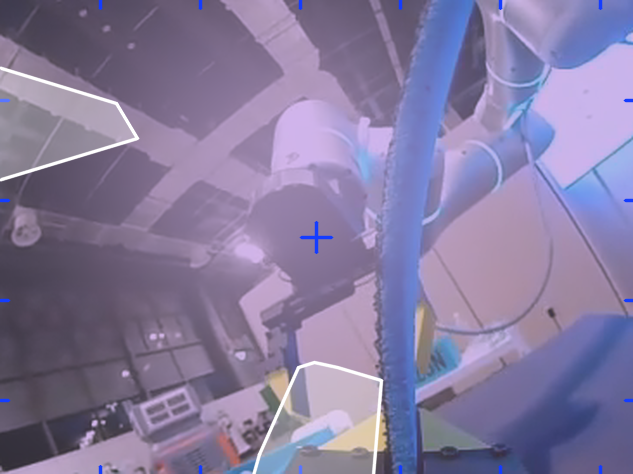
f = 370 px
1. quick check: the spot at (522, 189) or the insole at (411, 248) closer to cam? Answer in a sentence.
Comparing the spot at (522, 189) and the insole at (411, 248), the smaller distance from the camera belongs to the insole at (411, 248).
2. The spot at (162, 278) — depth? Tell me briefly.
The depth of the spot at (162, 278) is 7.92 meters.
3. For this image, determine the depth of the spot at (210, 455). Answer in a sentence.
From the lens, the spot at (210, 455) is about 2.64 meters away.
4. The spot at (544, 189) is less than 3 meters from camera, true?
Yep.
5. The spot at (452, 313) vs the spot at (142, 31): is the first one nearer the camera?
Yep.
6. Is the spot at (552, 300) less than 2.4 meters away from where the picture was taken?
Yep.
